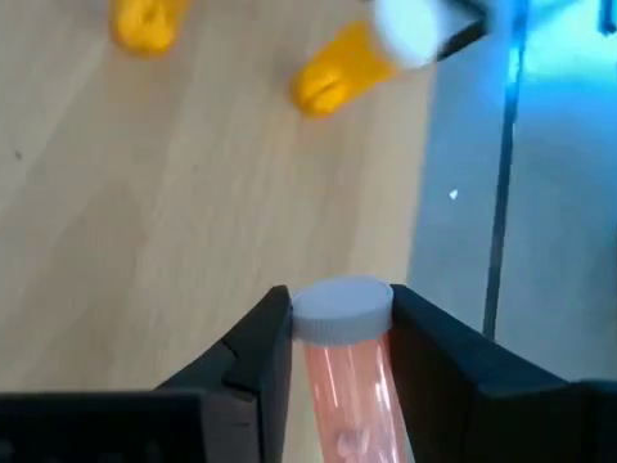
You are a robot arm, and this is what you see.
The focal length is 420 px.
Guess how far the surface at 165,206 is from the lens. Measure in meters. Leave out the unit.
0.14
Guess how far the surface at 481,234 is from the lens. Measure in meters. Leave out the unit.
1.68
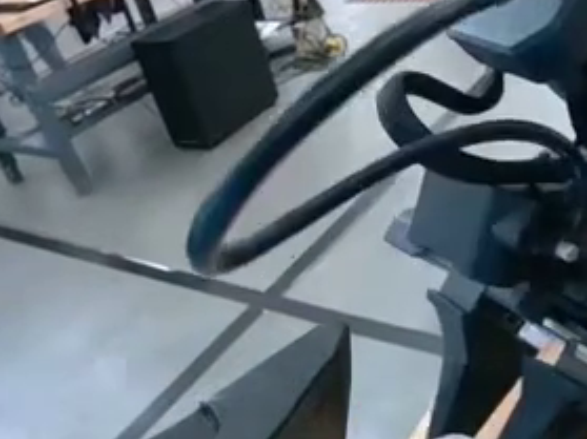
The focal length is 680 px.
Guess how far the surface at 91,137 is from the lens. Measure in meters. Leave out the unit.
3.95
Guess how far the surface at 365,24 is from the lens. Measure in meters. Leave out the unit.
4.36
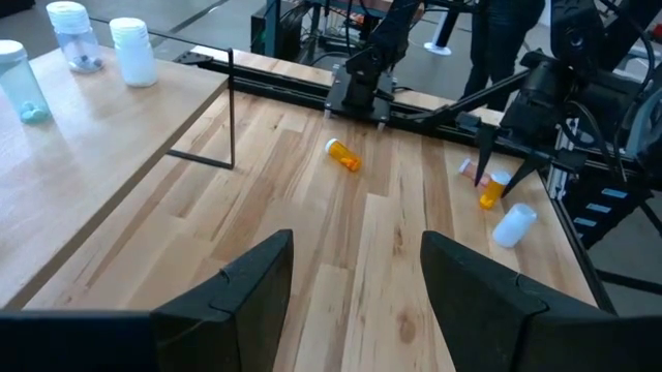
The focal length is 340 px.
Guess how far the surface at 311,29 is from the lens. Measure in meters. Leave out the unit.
2.49
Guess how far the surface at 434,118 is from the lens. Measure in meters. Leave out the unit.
0.64
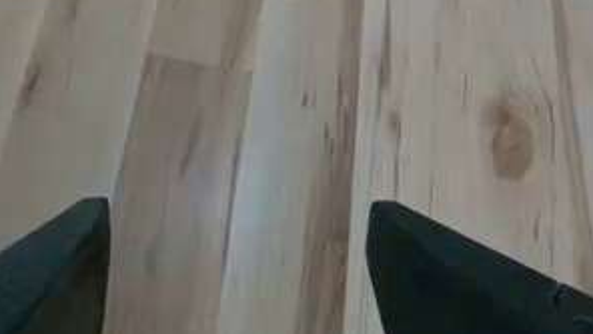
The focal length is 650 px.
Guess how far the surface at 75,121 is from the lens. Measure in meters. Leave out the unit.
0.24
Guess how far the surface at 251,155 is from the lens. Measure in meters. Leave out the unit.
0.25
